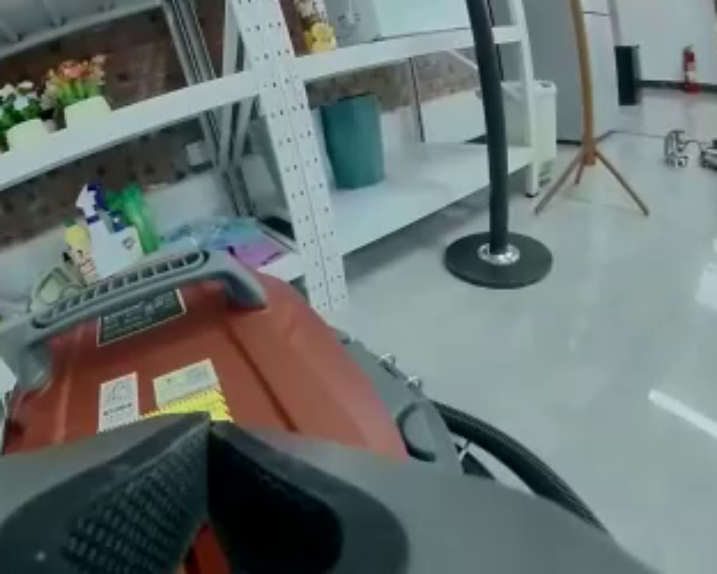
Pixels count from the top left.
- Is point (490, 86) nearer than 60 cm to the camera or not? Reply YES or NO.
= NO
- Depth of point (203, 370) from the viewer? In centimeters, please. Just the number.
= 15.3
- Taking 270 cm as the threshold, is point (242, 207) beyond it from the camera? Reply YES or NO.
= NO
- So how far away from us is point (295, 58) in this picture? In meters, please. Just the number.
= 0.634
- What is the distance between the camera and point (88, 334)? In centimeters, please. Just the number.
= 16.8
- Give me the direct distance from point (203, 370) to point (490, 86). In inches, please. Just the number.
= 35.5
